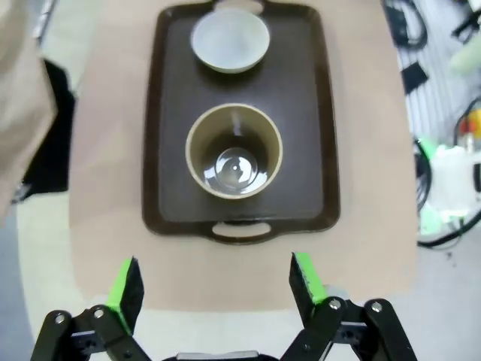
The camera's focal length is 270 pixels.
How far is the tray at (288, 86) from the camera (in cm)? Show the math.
Real size ≈ 28.6 cm
Edge pixels: (145, 122), (334, 122)
Apparent size = 334 − 145 = 189 px
Depth = focal length × real size / apparent size = 270 × 28.6 / 189 = 40.9 cm
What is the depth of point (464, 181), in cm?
39.7
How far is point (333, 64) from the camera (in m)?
0.421
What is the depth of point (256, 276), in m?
0.397
